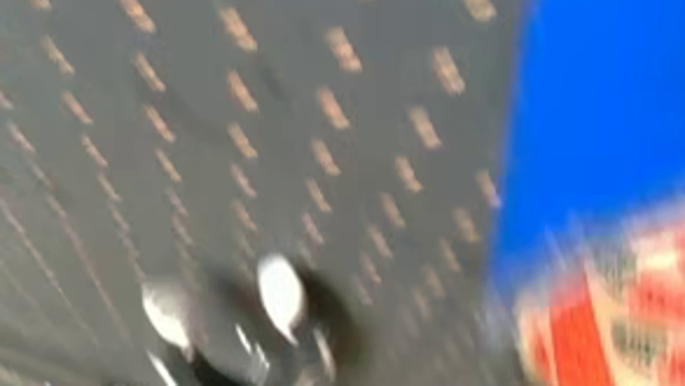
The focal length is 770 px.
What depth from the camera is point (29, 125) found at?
195mm

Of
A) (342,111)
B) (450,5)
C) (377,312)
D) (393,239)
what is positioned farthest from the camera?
(377,312)

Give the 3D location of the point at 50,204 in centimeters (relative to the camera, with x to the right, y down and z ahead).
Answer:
(-9.0, 0.4, 23.4)

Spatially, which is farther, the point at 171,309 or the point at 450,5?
the point at 171,309

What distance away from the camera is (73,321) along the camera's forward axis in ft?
1.128

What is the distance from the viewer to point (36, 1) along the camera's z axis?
15.6 cm

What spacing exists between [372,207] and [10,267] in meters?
0.172

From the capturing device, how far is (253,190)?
0.667ft

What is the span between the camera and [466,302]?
242 mm

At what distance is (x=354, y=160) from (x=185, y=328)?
16.7cm

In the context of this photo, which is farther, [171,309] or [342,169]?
[171,309]

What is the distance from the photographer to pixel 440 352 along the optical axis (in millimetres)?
283

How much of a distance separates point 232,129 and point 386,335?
0.127 metres

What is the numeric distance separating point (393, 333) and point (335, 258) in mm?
58

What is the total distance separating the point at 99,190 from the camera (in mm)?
220

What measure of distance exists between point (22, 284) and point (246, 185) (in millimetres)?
160

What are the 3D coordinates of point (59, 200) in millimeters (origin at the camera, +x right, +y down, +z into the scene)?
(-85, 2, 229)

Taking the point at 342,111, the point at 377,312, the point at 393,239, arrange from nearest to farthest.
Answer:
the point at 342,111 → the point at 393,239 → the point at 377,312

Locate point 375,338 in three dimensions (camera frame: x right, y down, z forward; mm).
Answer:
(12, 55, 284)

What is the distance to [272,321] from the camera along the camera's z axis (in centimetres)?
28.4

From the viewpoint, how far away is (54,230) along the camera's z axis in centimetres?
25.3
